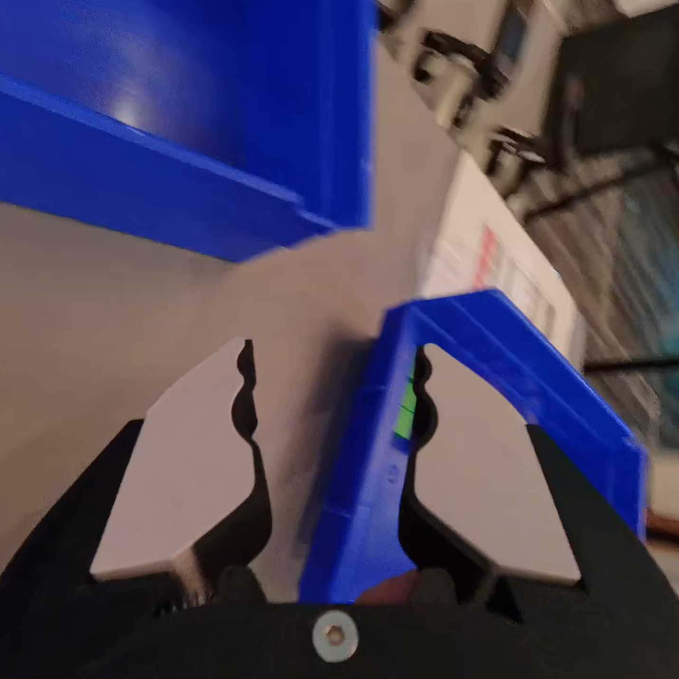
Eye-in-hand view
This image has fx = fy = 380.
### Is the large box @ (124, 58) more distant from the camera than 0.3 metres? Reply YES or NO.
NO

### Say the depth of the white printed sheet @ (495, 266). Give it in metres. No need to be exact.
0.43 metres

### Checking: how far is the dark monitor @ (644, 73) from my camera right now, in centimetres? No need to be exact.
85 centimetres

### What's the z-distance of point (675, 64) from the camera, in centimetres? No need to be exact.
83 centimetres

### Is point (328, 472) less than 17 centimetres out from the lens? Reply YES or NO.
NO

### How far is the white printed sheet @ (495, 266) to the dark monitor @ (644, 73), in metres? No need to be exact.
0.78 metres

